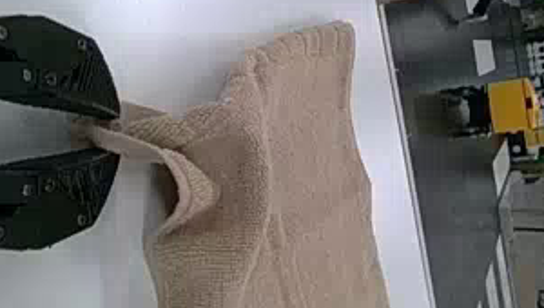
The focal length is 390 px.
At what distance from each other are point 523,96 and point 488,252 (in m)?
2.13

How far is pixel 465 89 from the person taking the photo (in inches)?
171.34

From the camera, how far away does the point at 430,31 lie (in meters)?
3.98

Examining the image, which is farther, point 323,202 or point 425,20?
point 425,20

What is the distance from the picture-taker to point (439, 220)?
11.733 feet

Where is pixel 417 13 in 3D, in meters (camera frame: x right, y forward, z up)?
(1.365, 3.678, 1.323)

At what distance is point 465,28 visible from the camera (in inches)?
216.17

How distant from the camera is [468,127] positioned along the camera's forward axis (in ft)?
14.69

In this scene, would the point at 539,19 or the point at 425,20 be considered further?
the point at 539,19

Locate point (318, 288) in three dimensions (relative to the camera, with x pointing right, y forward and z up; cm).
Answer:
(4.0, 35.5, -11.9)

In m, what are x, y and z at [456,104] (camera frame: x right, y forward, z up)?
(2.088, 4.541, 0.573)

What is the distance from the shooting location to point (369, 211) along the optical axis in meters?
0.45

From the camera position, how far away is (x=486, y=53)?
6686mm

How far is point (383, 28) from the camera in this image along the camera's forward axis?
288.0 cm

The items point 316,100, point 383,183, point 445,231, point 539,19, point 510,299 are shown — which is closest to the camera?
point 316,100

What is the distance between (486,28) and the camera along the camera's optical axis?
7.15 m

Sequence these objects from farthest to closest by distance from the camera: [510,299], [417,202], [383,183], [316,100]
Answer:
[510,299] > [417,202] > [383,183] > [316,100]

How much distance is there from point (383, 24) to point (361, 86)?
2.67m

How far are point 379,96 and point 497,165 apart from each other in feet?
22.36

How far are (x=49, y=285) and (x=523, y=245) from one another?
27.390ft

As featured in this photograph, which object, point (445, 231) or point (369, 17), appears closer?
point (369, 17)

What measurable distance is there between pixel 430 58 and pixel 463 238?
1.87 m
